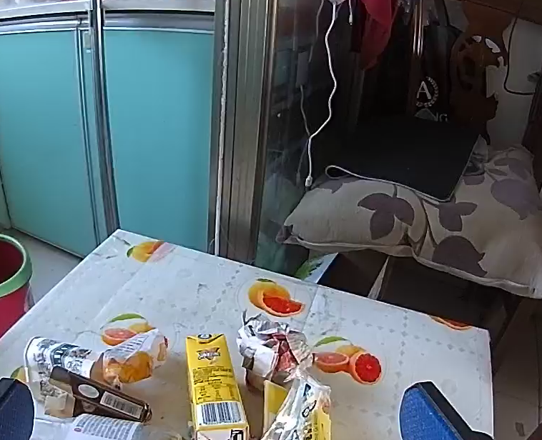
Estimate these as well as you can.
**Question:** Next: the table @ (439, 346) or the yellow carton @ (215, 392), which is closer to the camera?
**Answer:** That's the yellow carton.

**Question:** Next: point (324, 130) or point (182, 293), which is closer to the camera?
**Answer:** That's point (182, 293).

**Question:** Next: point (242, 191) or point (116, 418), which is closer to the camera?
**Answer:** That's point (116, 418).

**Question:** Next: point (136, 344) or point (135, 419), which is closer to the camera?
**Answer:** That's point (135, 419).

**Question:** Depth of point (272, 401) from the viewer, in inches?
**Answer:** Estimated at 14.3 inches.

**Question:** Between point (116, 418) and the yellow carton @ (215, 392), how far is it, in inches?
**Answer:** 3.7 inches or so.

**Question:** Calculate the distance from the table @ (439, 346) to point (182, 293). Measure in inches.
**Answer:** Estimated: 12.6 inches.

